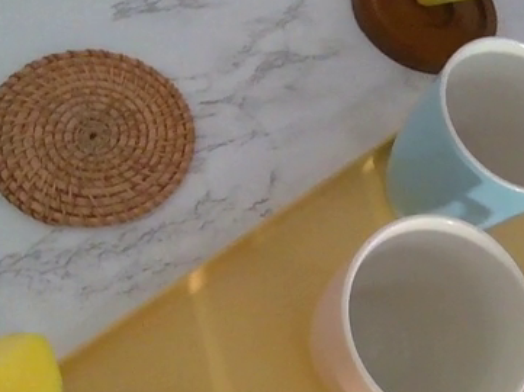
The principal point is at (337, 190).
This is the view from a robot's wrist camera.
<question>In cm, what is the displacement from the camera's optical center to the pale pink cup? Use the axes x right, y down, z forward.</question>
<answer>(4.5, 7.3, 29.5)</answer>
